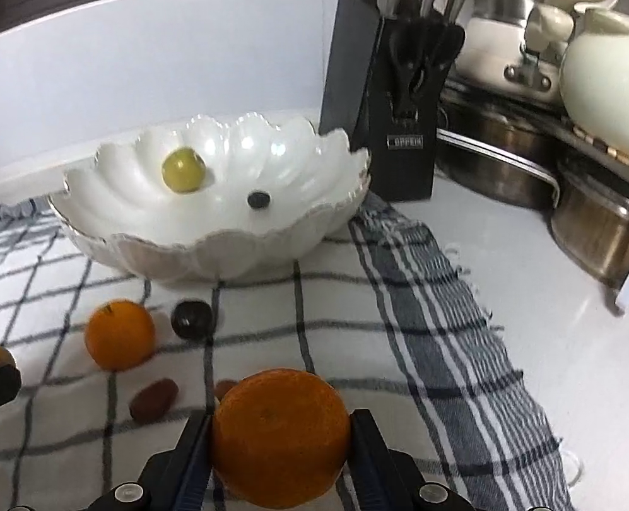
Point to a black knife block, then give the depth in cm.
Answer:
[404, 101], 35.6 cm

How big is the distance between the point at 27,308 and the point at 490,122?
507mm

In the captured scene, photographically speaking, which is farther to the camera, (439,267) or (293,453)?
(439,267)

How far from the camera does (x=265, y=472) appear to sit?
0.092 meters

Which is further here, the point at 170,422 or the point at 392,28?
the point at 392,28

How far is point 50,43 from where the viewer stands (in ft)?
1.149

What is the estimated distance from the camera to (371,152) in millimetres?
381

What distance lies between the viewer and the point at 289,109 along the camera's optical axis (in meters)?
0.518

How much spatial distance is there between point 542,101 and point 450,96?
0.382 ft

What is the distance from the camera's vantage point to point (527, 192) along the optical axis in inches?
16.81

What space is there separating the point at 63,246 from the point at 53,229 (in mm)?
51

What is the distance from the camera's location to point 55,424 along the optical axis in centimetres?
17.9

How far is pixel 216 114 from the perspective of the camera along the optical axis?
1.606ft

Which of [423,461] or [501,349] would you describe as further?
[501,349]

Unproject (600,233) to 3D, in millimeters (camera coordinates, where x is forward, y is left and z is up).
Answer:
(312, -287, 34)

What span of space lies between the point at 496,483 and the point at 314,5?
0.536m

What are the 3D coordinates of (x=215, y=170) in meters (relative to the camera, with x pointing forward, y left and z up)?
(0.432, 0.112, 0.100)

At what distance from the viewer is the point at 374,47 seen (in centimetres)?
31.1
